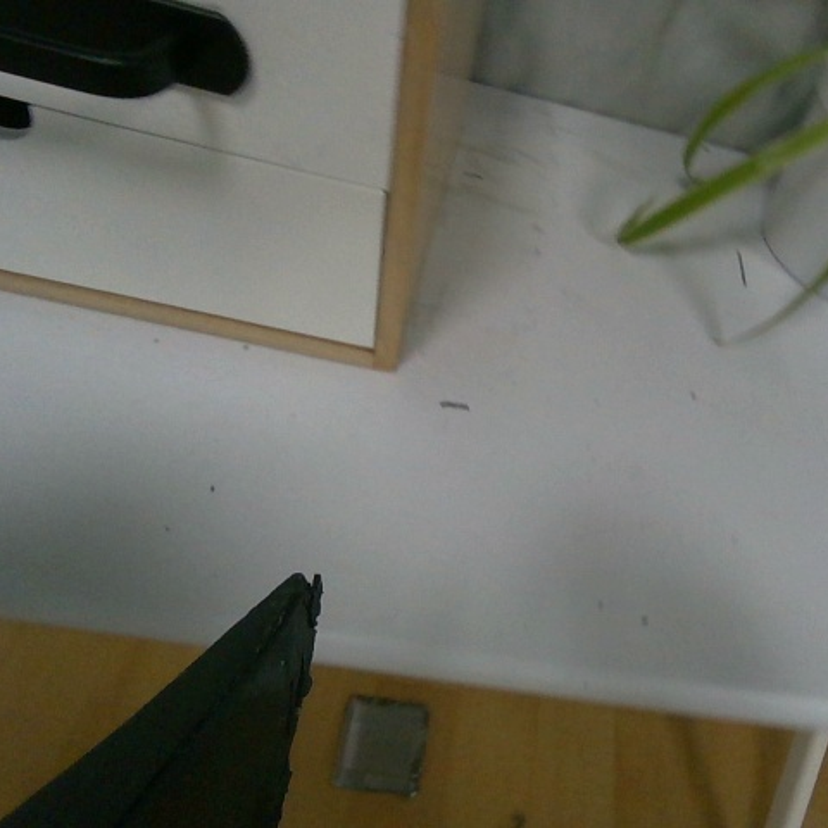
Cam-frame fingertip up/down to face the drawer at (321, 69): up
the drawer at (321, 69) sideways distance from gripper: left by 76 millimeters
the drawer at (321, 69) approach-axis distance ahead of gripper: 197 millimeters
